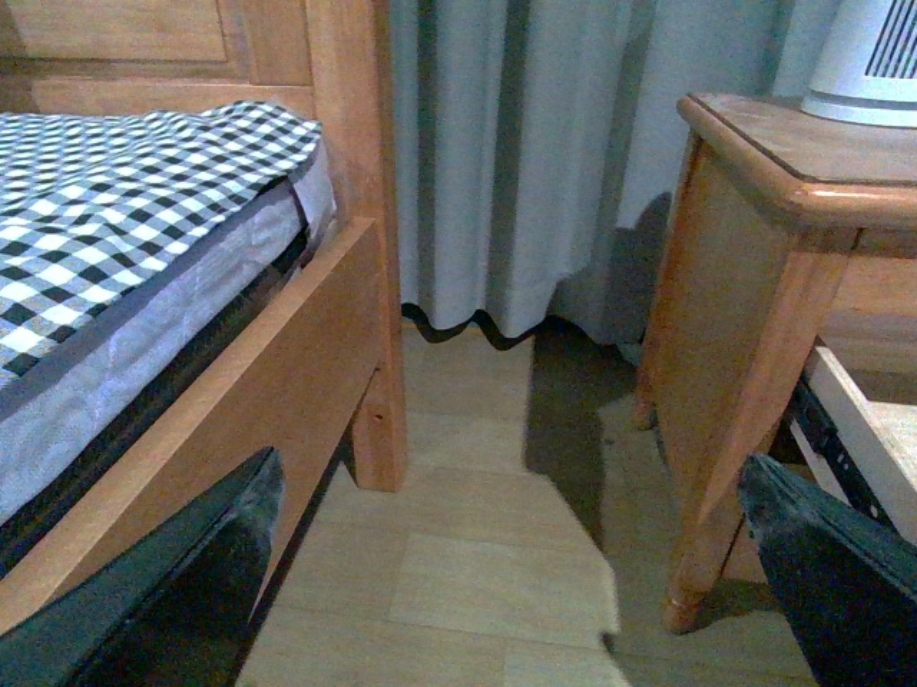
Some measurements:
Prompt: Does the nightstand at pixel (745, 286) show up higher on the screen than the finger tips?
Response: Yes.

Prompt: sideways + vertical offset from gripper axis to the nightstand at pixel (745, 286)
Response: Right by 22.3 centimetres and down by 11.4 centimetres.

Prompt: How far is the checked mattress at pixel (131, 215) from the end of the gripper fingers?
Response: 28.2 centimetres.

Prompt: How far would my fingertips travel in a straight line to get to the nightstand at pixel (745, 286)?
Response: 42.5 centimetres.

